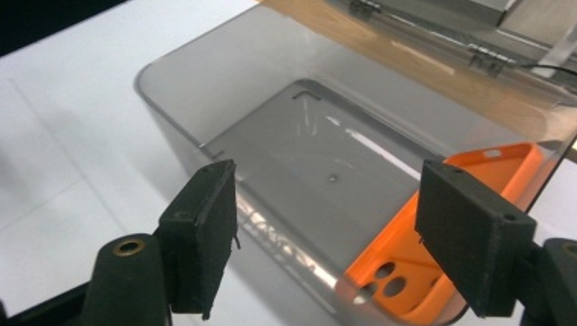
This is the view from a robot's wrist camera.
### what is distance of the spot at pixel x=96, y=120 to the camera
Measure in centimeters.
The spot at pixel x=96, y=120 sits about 34.0cm away.

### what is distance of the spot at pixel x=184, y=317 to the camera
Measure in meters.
It's 0.223m away.

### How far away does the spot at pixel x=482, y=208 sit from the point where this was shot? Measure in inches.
I'd say 2.8in.

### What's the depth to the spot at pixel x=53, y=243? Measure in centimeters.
Looks like 26.2cm.

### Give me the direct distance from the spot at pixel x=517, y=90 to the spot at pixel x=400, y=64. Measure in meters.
Somewhere around 0.154m.

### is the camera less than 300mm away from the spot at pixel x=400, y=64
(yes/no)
No.

